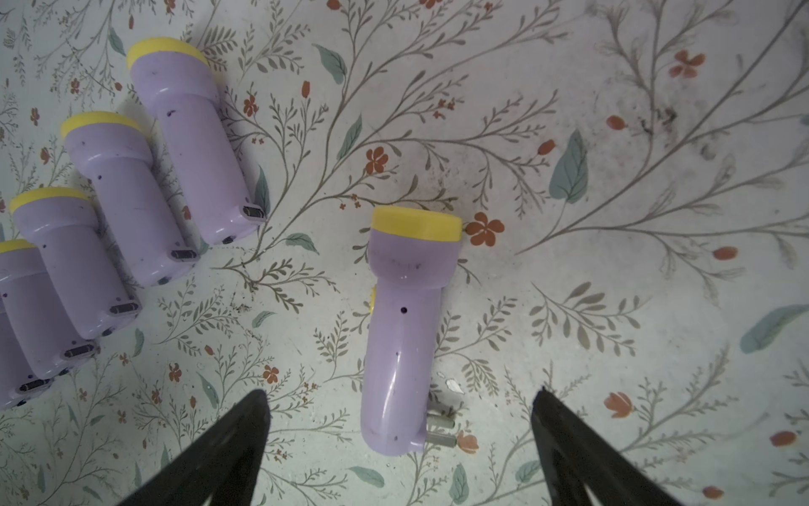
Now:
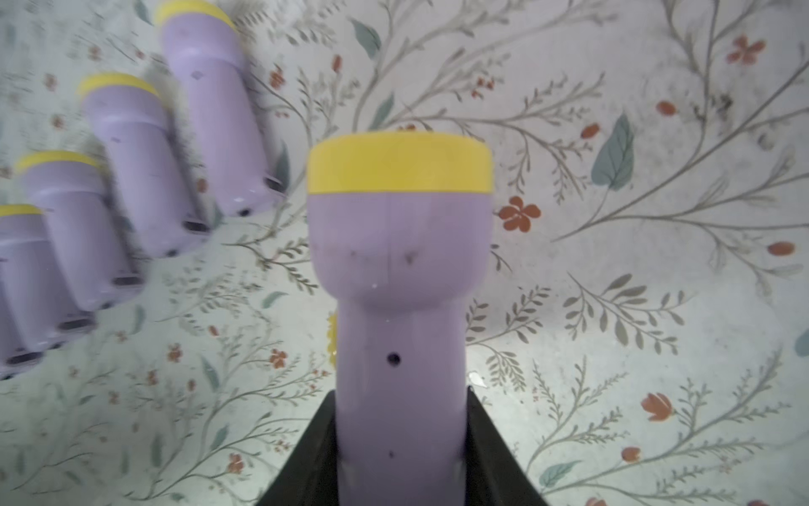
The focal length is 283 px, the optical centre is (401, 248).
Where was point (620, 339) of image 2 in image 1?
[583, 344]
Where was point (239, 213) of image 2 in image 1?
[223, 241]
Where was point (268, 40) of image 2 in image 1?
[239, 68]
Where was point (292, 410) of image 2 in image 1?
[287, 421]
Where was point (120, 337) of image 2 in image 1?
[123, 360]
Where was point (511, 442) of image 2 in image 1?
[489, 443]
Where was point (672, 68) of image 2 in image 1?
[619, 83]
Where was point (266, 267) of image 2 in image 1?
[253, 288]
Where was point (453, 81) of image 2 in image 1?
[416, 103]
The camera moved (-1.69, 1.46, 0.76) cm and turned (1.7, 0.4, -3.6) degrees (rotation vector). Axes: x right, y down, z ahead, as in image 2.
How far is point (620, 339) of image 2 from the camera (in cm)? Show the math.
Same point in image 1: (583, 344)
Lens distortion: small
Corrected for the turn = (583, 344) rotated by (-1.7, -0.4, 3.6) degrees = (576, 364)
Parallax in x = 576 - 620 = -44 px
Pixels from centre = 576 - 401 = 175 px
Depth = (focal length * move right - pixels from centre * move ahead) / parallax = (283 * (-1.69) - 175 * 0.76) / (-44) = (-478.27 - 133) / (-44) = -611.27 / (-44) = 13.9 cm
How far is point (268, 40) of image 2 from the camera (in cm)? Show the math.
Same point in image 1: (239, 68)
Lens distortion: small, but non-square pixels can throw off triangulation
Estimated depth ~ 20.1 cm
